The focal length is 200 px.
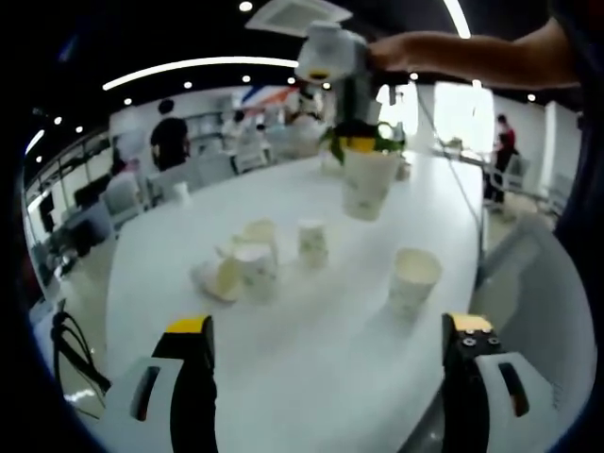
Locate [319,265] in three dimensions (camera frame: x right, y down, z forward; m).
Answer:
(0.000, 0.064, 0.384)

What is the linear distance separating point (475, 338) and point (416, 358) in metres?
0.188

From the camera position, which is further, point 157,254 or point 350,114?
point 157,254

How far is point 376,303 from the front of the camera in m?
0.296

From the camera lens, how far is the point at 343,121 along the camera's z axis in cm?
24.0

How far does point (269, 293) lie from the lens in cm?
31.1

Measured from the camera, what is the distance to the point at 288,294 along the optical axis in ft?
1.055

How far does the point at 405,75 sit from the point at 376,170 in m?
0.136

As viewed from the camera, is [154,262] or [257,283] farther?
[154,262]

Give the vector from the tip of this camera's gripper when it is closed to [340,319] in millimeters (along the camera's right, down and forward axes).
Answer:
(33, 76, 150)

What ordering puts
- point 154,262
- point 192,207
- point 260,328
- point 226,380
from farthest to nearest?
point 192,207
point 154,262
point 260,328
point 226,380

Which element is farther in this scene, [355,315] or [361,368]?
[355,315]

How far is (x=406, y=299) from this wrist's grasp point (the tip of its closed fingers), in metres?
0.165

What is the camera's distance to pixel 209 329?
0.090 m

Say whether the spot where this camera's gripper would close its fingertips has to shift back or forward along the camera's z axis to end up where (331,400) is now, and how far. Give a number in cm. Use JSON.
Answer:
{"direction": "forward", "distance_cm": 4.4}

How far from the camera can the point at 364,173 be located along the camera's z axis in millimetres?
233

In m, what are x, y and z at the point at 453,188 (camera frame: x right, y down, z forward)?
(0.647, -0.213, 0.807)

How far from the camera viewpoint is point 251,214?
61.5 cm

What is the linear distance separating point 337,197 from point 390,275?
0.411m

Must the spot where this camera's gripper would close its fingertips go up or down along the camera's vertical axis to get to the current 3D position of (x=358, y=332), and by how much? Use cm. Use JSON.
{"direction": "down", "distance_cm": 8.8}

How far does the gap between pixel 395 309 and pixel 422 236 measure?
0.866ft

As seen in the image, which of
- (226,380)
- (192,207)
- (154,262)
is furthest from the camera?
(192,207)

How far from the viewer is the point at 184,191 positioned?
897mm

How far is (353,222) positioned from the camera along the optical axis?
21.03 inches

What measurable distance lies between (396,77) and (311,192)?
595 mm

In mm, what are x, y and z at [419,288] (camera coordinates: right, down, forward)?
(123, 69, 222)

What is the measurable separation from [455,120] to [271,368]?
5.677 metres
